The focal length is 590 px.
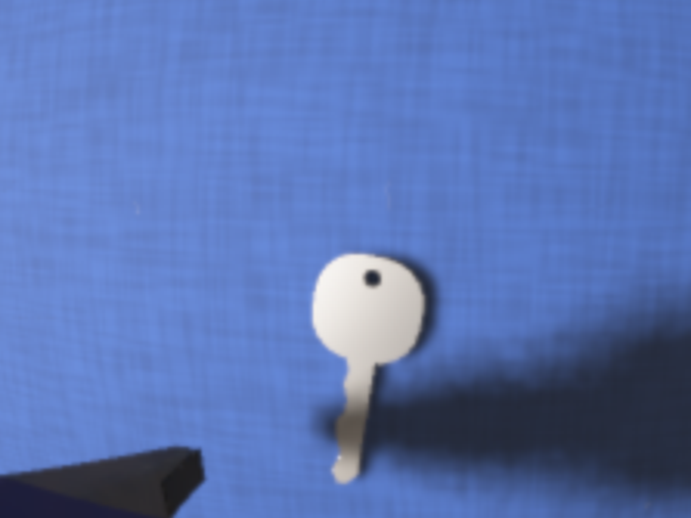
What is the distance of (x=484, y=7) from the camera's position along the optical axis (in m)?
0.12

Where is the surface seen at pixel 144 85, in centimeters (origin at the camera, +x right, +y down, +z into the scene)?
(-5.0, -4.0, 13.4)

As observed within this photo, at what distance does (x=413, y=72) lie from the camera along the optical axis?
4.77 inches

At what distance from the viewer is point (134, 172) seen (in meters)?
0.14

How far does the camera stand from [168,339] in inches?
5.59

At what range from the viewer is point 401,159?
12.4cm

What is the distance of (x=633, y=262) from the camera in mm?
118

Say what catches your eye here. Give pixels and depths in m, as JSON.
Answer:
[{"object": "key", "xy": [364, 333], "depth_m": 0.129}]

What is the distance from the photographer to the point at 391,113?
0.404 ft

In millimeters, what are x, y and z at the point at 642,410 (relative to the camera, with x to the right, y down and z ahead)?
(67, 37, 123)

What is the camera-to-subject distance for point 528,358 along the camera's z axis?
0.13 metres
